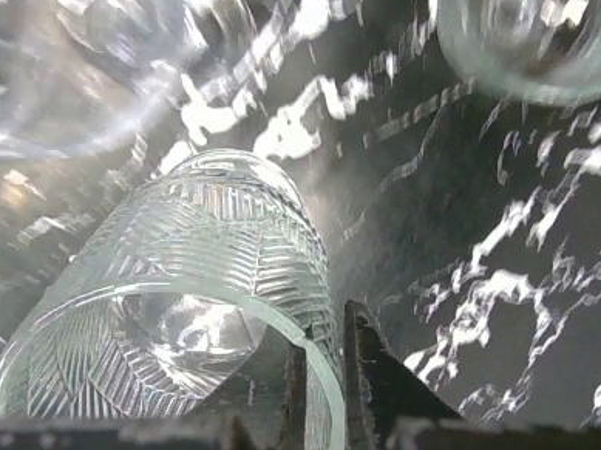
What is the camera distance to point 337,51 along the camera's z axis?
0.986 feet

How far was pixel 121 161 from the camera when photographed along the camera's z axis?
327 mm

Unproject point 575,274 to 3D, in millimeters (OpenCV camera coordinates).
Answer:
(147, 27, 315)

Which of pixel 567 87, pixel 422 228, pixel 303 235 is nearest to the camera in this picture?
pixel 303 235

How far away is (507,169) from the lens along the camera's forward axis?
306 millimetres

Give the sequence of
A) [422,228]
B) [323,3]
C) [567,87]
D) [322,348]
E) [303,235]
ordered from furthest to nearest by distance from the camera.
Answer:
[422,228] > [323,3] > [567,87] > [303,235] > [322,348]

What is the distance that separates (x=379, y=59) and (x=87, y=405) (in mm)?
219

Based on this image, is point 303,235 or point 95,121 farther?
point 95,121

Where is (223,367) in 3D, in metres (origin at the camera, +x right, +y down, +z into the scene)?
(-0.022, 0.040, 0.173)

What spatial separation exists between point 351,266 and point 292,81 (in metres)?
0.102

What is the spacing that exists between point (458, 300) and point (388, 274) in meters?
0.041

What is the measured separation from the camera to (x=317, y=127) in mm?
311

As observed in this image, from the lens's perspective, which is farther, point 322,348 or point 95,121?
point 95,121

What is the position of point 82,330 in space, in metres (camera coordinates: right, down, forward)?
(-0.050, 0.024, 0.141)

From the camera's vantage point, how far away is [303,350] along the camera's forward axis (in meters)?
0.116

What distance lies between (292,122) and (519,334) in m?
0.169

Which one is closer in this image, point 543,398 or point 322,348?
point 322,348

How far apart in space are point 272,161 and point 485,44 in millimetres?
135

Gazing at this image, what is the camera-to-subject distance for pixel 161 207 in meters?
0.146

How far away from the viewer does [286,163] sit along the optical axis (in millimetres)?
317

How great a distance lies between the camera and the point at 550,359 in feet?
1.077

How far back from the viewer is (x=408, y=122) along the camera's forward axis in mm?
305

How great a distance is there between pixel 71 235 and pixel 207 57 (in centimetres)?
12.4
